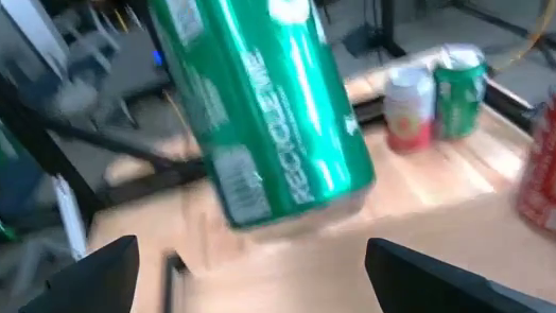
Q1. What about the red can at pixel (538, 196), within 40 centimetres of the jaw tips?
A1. Yes

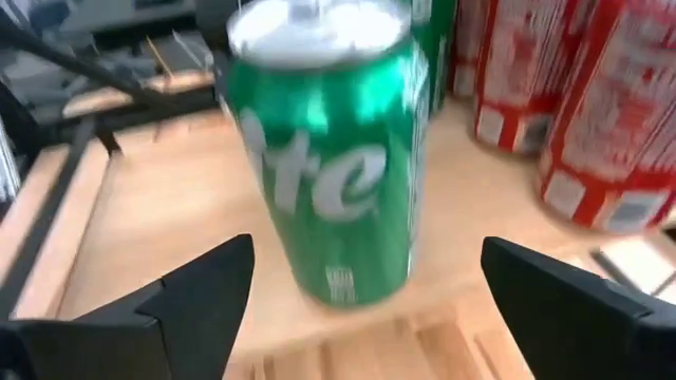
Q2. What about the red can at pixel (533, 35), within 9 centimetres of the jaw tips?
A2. No

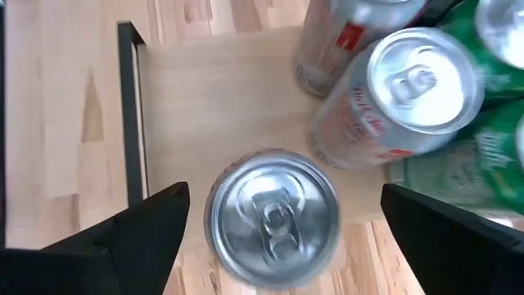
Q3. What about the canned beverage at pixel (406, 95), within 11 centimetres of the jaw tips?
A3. Yes

